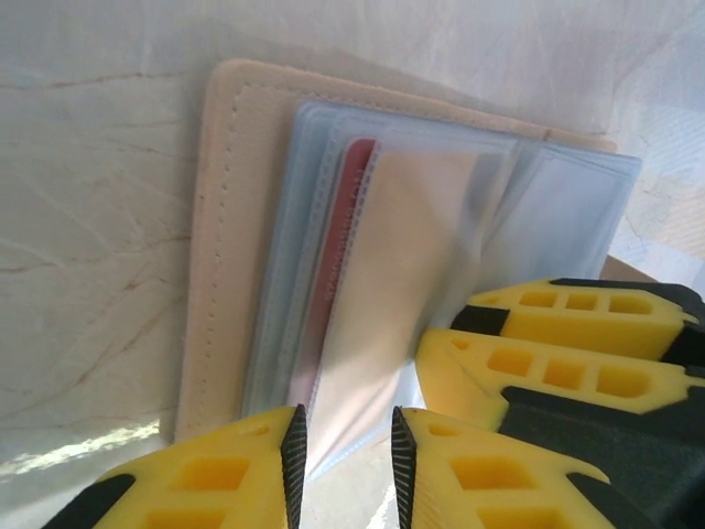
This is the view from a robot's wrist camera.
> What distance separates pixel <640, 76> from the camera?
Approx. 16.4 centimeters
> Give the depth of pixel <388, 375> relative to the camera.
Approx. 12.6 centimeters
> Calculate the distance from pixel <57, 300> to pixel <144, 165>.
Approx. 2.4 centimeters
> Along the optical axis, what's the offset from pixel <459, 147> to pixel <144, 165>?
Approx. -3.8 centimeters
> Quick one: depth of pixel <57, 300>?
Approx. 6.5 centimeters
